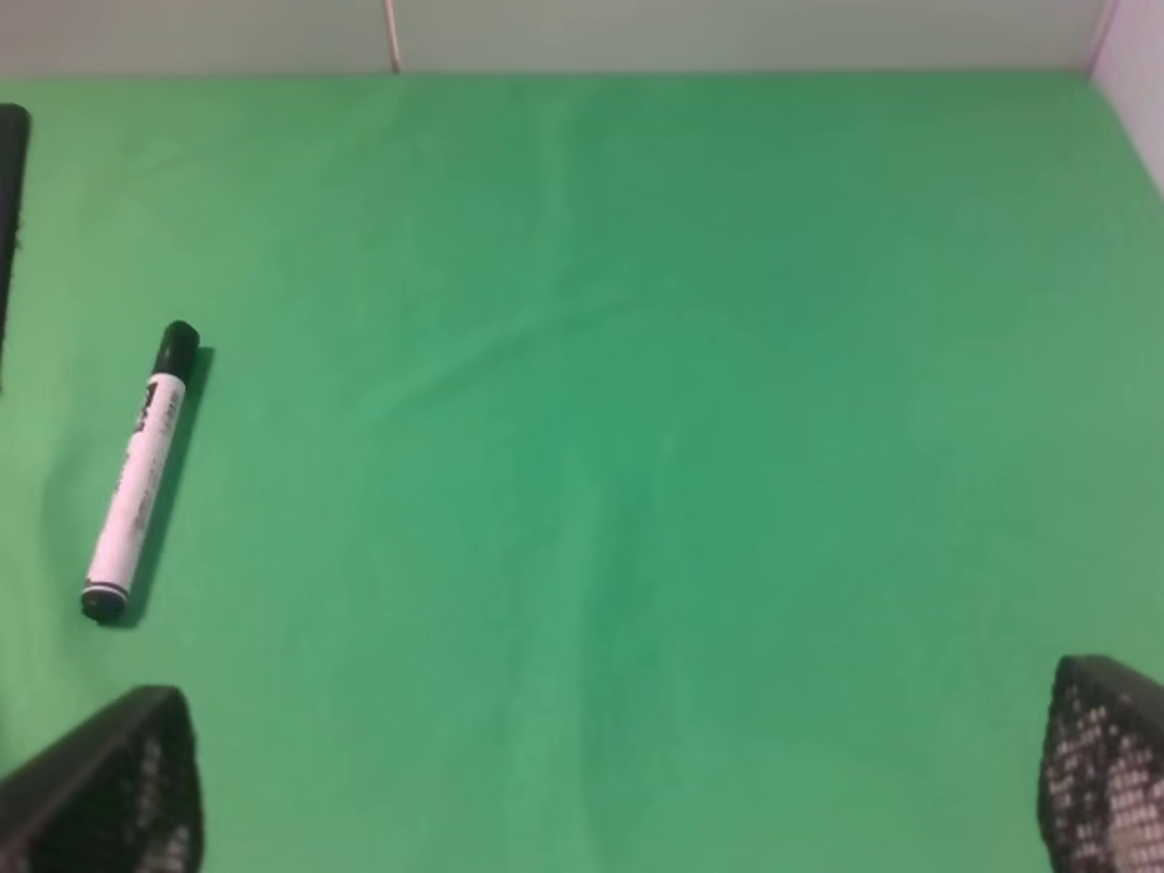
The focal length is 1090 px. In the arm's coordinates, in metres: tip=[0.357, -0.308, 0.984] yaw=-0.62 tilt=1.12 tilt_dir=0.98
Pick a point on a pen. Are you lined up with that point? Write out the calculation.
Pen: pixel (137, 479)
Going straight down, the gripper lands: below the picture
Gap right in the picture ≈ -0.189 m
Gap up in the picture ≈ 0.223 m
Picture right, in the arm's axes = (cos(yaw), sin(yaw)) = (cos(-0.62), sin(-0.62)) = (0.814, -0.581)
Picture up, in the arm's axes = (-sin(yaw), cos(yaw)) = (0.581, 0.814)
Move = gap right × picture right + gap up × picture up = -0.189 × (0.814, -0.581) + 0.223 × (0.581, 0.814) = (-0.024, 0.291) m
Target = tip + move = (0.357, -0.308) + (-0.024, 0.291) = (0.333, -0.017) m
Distance to move = √((-0.024)² + 0.291²) = 0.292 m
Lined up (within 0.02 m)? 0.292 ≥ 0.02, so no
